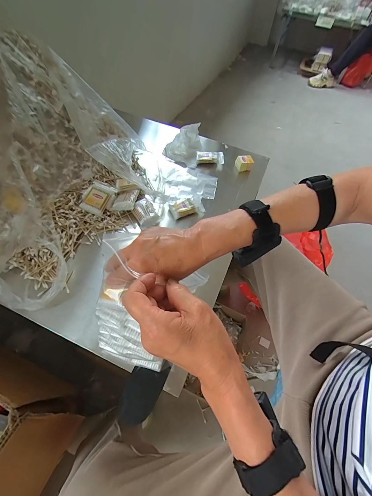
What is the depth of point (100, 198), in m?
0.59
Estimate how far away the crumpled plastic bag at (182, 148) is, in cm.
78.2
